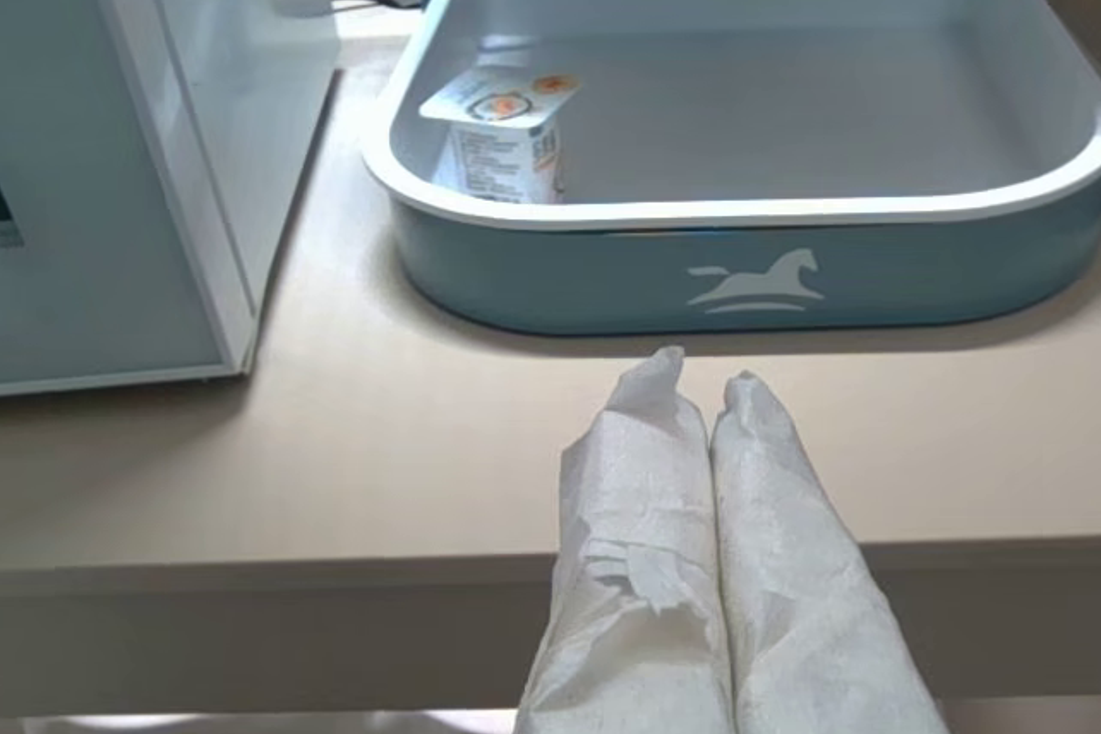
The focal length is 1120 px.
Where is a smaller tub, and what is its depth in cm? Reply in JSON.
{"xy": [506, 138], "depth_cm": 50.8}
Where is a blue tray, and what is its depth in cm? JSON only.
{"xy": [776, 263], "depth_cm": 46.5}
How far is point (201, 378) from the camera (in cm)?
46.4
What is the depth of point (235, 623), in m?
0.428
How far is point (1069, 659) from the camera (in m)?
0.441
